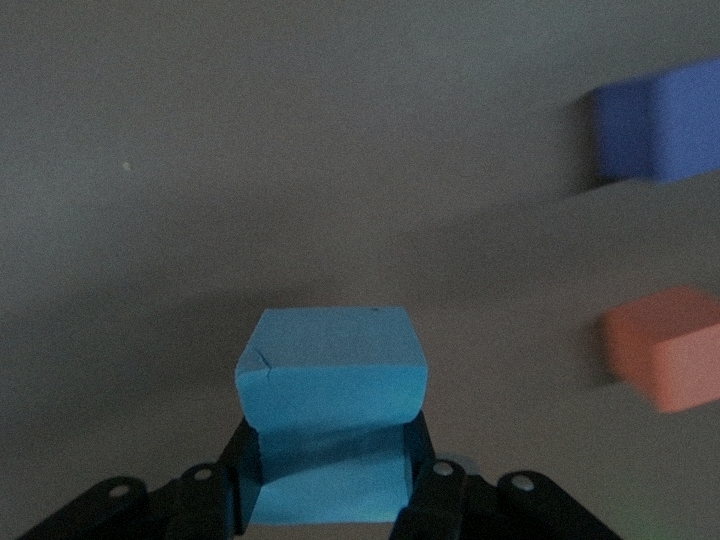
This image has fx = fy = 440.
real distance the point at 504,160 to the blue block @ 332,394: 22 cm
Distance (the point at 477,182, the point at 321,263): 12 cm
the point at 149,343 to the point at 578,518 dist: 30 cm
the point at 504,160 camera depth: 30 cm
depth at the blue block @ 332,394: 14 cm
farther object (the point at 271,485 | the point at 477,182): the point at 477,182
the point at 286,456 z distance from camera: 14 cm
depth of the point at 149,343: 31 cm
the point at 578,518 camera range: 9 cm
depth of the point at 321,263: 31 cm
